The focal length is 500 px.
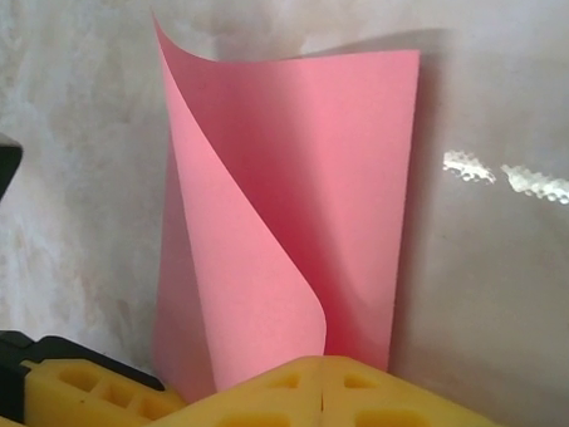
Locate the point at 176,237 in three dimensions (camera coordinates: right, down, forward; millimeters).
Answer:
(-33, 7, 155)

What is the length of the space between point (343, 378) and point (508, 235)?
3.6 centimetres

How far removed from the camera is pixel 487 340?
82 millimetres

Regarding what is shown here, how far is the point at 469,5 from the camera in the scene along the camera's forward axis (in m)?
0.081

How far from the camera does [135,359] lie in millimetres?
180

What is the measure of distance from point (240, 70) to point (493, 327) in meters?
0.081

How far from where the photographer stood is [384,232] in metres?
0.094

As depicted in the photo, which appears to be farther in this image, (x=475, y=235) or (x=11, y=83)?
(x=11, y=83)

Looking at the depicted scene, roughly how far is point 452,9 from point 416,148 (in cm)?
2.5

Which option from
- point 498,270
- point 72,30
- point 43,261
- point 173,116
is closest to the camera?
point 498,270

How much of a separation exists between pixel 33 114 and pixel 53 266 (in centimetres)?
7.7

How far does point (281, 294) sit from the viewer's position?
4.26 inches

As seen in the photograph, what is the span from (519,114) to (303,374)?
5.5cm

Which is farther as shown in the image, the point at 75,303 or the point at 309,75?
the point at 75,303

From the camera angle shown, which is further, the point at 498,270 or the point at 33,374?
the point at 33,374

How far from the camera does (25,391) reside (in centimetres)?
13.0

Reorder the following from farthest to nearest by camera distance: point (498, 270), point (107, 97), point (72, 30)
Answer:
point (72, 30) → point (107, 97) → point (498, 270)

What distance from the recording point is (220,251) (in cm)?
12.0

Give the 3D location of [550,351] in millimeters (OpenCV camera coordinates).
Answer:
(42, 22, 75)

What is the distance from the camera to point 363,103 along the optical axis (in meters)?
0.095

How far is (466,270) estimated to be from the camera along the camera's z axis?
0.277 ft

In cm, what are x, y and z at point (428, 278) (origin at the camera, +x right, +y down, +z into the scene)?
(2.7, 1.2, 9.0)

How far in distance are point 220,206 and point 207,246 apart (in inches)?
0.45
